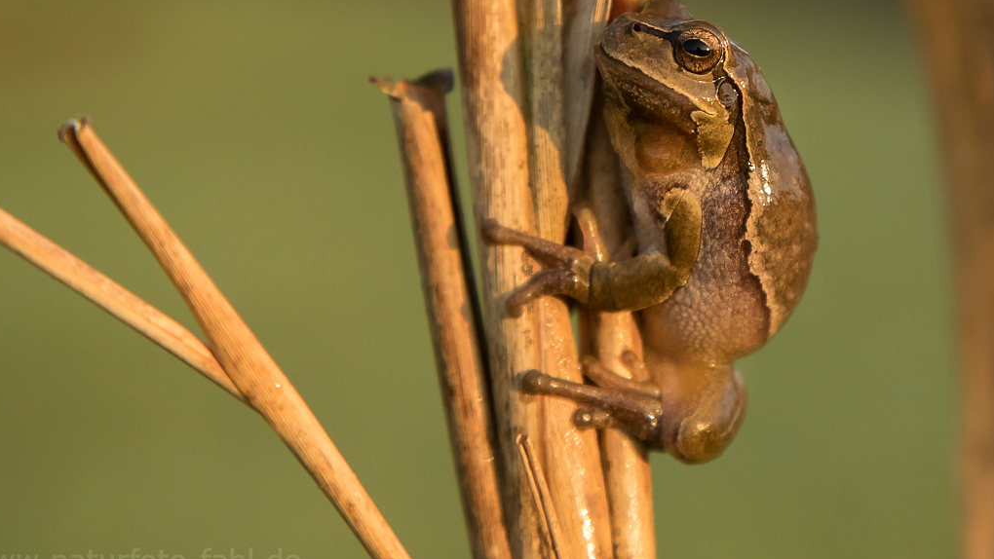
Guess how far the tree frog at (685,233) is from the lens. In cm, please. ~9.9 cm
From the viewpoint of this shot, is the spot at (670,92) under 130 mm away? Yes
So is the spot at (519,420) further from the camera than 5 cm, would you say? Yes
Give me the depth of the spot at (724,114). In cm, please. ~10.2 cm
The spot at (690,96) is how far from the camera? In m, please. ~0.100 m
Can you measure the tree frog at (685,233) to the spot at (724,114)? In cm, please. ~1.2 cm
